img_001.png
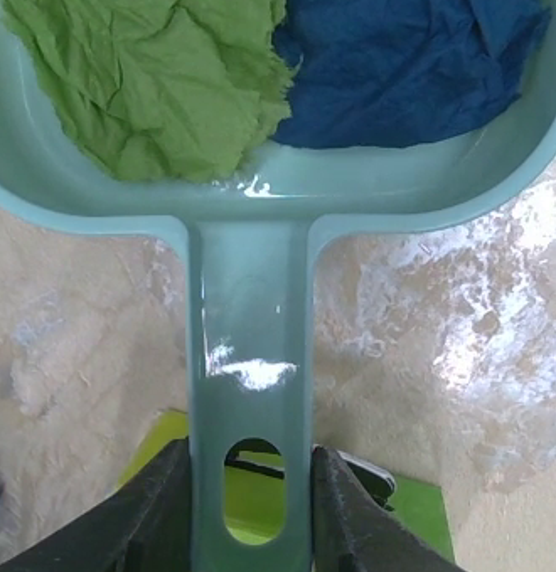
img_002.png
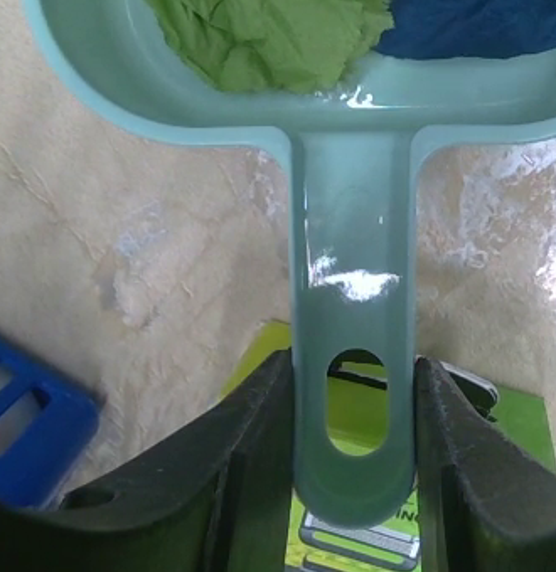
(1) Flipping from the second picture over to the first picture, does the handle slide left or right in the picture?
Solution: Left.
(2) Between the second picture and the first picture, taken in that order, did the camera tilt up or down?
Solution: Up.
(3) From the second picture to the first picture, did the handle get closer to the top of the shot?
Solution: No.
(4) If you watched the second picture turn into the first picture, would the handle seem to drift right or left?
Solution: Left.
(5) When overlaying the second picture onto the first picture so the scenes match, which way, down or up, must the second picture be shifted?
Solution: Down.
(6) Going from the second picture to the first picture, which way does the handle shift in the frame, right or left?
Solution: Left.
